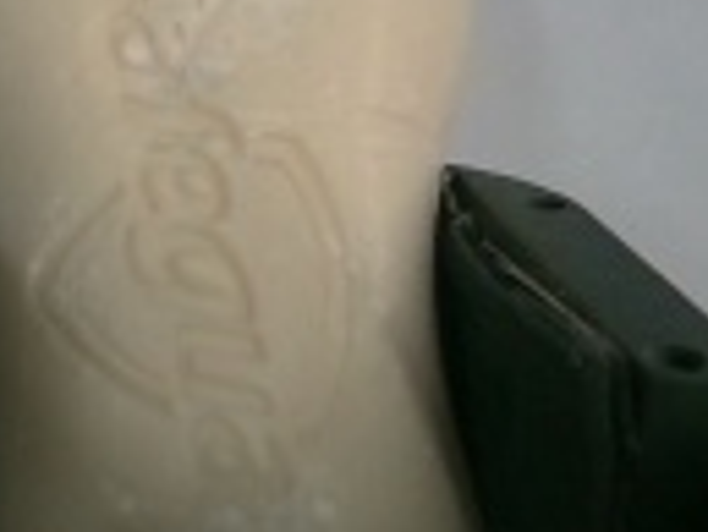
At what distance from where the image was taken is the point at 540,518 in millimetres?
85

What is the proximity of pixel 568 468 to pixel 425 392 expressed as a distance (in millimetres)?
14

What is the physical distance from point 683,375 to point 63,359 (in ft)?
0.13

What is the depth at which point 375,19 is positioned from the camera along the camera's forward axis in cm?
9.6

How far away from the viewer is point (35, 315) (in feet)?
0.28

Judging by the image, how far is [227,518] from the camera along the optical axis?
83mm

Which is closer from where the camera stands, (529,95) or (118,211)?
(118,211)

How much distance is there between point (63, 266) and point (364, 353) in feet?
0.07

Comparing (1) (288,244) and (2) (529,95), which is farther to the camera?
(2) (529,95)

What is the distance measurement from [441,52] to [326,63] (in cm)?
1.2

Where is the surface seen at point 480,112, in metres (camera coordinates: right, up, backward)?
(0.013, 0.017, -0.134)

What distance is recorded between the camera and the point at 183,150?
88mm

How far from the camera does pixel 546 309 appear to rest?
8.5cm

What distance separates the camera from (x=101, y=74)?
0.09 m

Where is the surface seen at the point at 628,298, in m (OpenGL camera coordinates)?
(0.017, -0.002, -0.085)

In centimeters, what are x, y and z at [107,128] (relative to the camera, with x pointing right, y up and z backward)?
(-1.8, 1.0, -8.7)

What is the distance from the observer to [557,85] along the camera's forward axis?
13.6cm

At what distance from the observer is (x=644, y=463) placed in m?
0.08

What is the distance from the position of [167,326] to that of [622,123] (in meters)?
0.07
